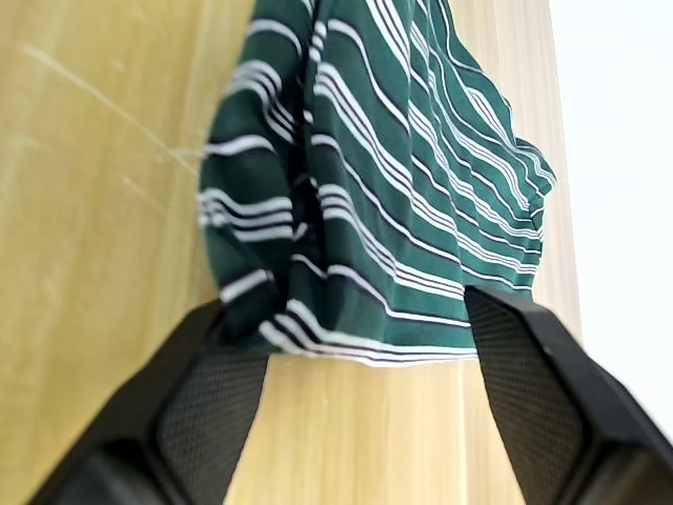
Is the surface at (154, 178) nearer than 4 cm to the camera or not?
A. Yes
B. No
B
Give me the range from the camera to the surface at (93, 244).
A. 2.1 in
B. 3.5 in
B
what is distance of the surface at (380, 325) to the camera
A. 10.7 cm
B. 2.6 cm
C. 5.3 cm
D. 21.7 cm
A
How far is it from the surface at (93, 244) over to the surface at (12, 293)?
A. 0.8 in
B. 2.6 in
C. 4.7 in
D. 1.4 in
A
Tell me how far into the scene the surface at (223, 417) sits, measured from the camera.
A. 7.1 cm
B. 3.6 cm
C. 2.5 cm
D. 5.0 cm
A
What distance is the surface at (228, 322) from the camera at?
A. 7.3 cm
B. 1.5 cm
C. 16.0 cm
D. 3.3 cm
A
